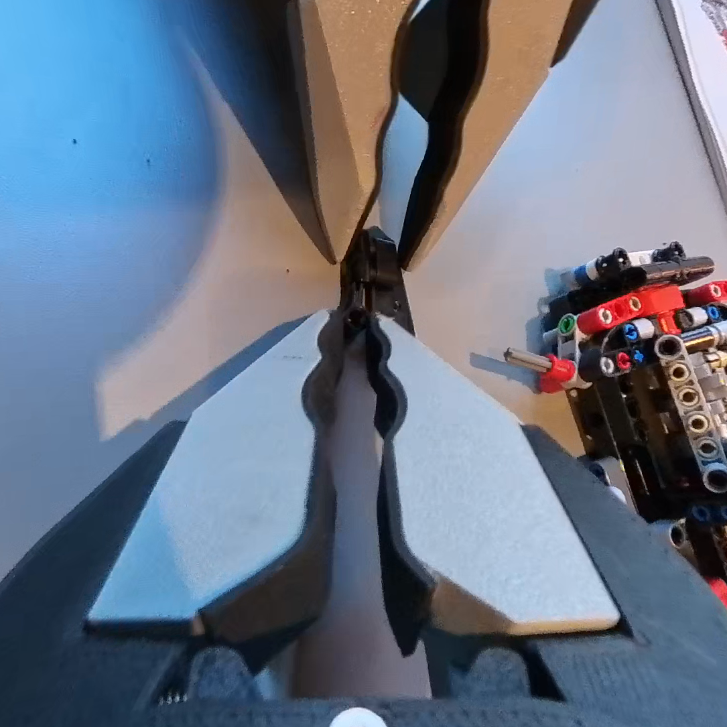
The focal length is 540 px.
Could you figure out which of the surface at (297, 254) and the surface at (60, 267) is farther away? the surface at (297, 254)
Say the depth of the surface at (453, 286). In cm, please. 18.1 cm
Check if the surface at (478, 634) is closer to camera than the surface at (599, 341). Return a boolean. true
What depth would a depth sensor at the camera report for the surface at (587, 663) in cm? 6.0 cm
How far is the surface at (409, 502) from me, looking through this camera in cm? 8.0 cm
